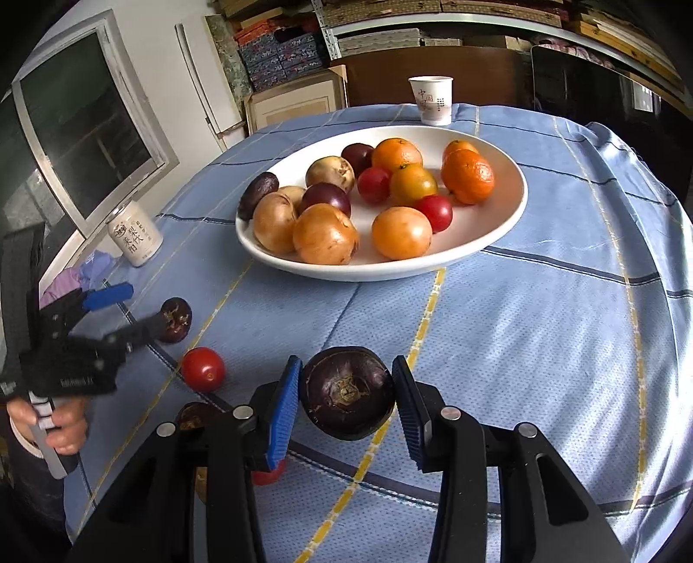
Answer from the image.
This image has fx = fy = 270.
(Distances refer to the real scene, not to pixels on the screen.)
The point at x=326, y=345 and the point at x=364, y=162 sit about 17.9 cm from each other.
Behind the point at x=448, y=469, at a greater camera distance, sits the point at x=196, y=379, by 8.8 cm.
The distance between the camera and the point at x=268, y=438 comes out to 6.8 cm.
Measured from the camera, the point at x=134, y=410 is 15.5 cm away.
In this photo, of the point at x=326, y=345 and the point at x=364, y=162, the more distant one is the point at x=364, y=162.
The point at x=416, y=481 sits 10.1 cm from the camera.
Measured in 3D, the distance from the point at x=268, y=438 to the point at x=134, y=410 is 18.8 cm.
